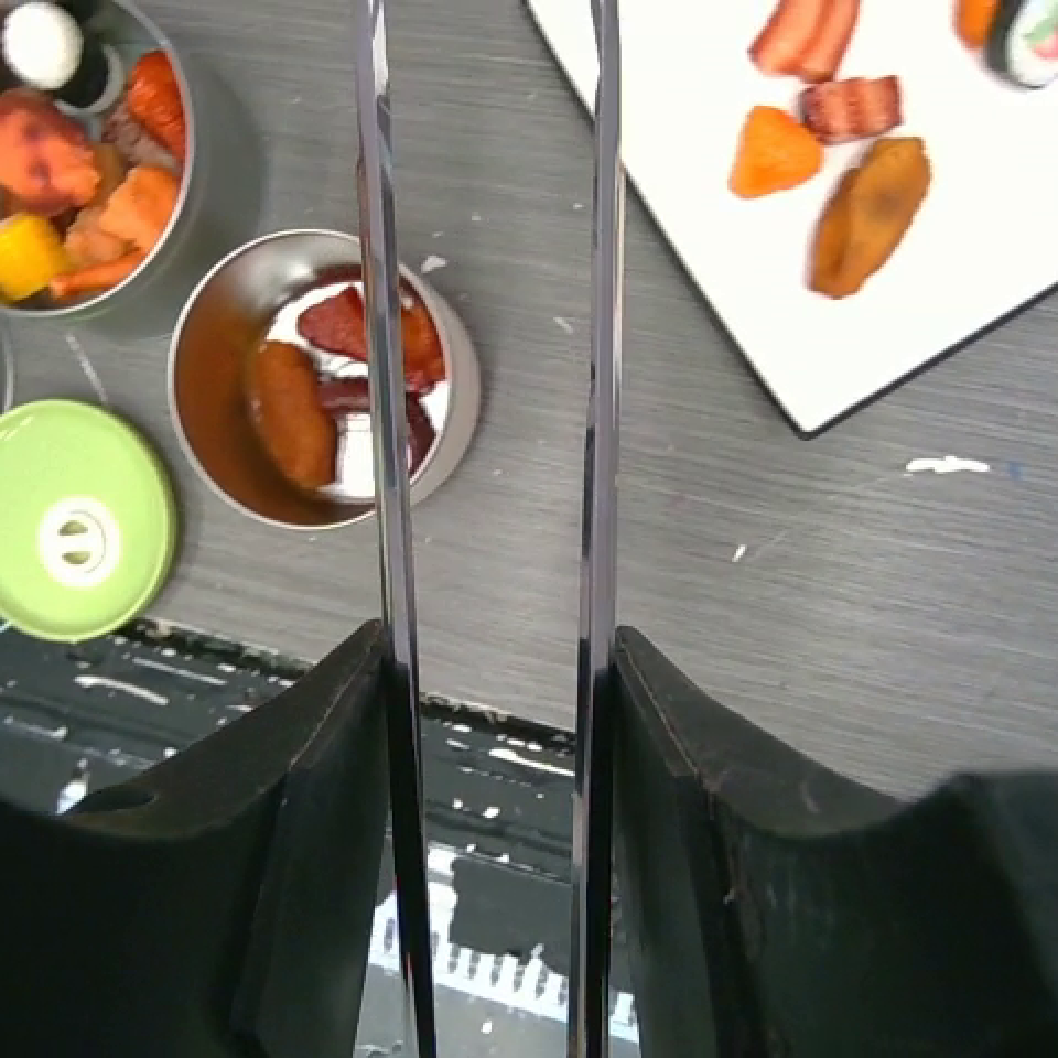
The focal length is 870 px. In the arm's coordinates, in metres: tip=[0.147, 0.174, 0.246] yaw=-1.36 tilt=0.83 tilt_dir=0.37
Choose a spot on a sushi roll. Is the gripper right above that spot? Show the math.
Sushi roll: pixel (1037, 42)
Spot straight below the gripper: (606, 550)
Error right in the image: about 0.159 m
Error up in the image: about 0.189 m
Image right, in the arm's axes = (cos(yaw), sin(yaw)) = (cos(-1.36), sin(-1.36)) = (0.209, -0.978)
Image up, in the arm's axes = (-sin(yaw), cos(yaw)) = (0.978, 0.209)
Move = error right * image right + error up * image up = 0.159 * (0.209, -0.978) + 0.189 * (0.978, 0.209) = (0.218, -0.116) m
Goal = tip + move = (0.147, 0.174) + (0.218, -0.116) = (0.365, 0.058) m
Distance to move = sqrt(0.218^2 + (-0.116)^2) = 0.247 m
Lined up (within 0.02 m)? 0.247 >= 0.02, so no
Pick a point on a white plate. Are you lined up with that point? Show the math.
White plate: pixel (1045, 177)
Spot straight below the gripper: (606, 550)
Error right in the image: about 0.169 m
Error up in the image: about 0.146 m
Image right, in the arm's axes = (cos(yaw), sin(yaw)) = (cos(-1.36), sin(-1.36)) = (0.209, -0.978)
Image up, in the arm's axes = (-sin(yaw), cos(yaw)) = (0.978, 0.209)
Move = error right * image right + error up * image up = 0.169 * (0.209, -0.978) + 0.146 * (0.978, 0.209) = (0.178, -0.135) m
Goal = tip + move = (0.147, 0.174) + (0.178, -0.135) = (0.325, 0.039) m
Distance to move = sqrt(0.178^2 + (-0.135)^2) = 0.223 m
Lined up (within 0.02 m)? 0.223 >= 0.02, so no
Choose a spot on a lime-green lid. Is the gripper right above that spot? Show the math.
Lime-green lid: pixel (62, 505)
Spot straight below the gripper: (606, 550)
Error right in the image: about -0.257 m
Error up in the image: about 0.021 m
Image right, in the arm's axes = (cos(yaw), sin(yaw)) = (cos(-1.36), sin(-1.36)) = (0.209, -0.978)
Image up, in the arm's axes = (-sin(yaw), cos(yaw)) = (0.978, 0.209)
Move = error right * image right + error up * image up = -0.257 * (0.209, -0.978) + 0.021 * (0.978, 0.209) = (-0.033, 0.256) m
Goal = tip + move = (0.147, 0.174) + (-0.033, 0.256) = (0.114, 0.430) m
Distance to move = sqrt((-0.033)^2 + 0.256^2) = 0.258 m
Lined up (within 0.02 m)? 0.258 >= 0.02, so no
